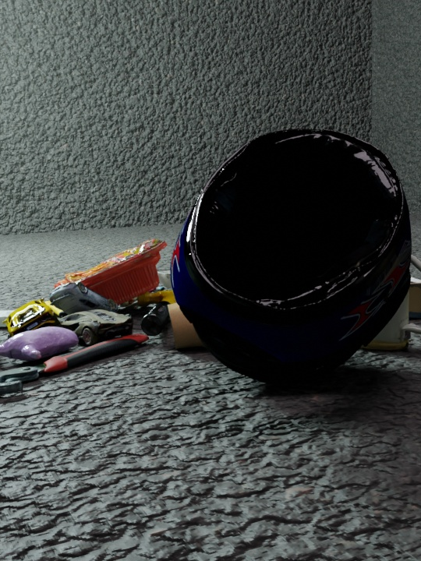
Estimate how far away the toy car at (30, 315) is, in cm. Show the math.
Opposite edges: (4, 324), (60, 309)
Real span across the view ≈ 8.3 cm
Span in pixels = √((60 − 4)² + (324 − 309)²) = 58 px
Focal length ≈ 720 px
Depth = focal length × real span / span in pixels = 720 × 8.3 / 58 = 103.0 cm
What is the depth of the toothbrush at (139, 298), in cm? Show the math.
Opposite edges: (118, 305), (169, 291)
Real span across the view ≈ 9.9 cm
Span in pixels = √((169 − 118)² + (305 − 291)²) = 53 px
Depth = focal length × real span / span in pixels = 720 × 9.9 / 53 = 134.5 cm
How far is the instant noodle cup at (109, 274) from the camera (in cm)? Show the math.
Opposite edges: (56, 288), (165, 242)
Real span across the view ≈ 20.2 cm
Span in pixels = √((165 − 56)² + (288 − 242)²) = 118 px
Depth = focal length × real span / span in pixels = 720 × 20.2 / 118 = 123.3 cm
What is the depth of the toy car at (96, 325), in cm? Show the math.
Opposite edges: (70, 329), (130, 316)
Real span across the view ≈ 8.9 cm
Span in pixels = √((130 − 70)² + (329 − 316)²) = 61 px
Depth = focal length × real span / span in pixels = 720 × 8.9 / 61 = 105.0 cm
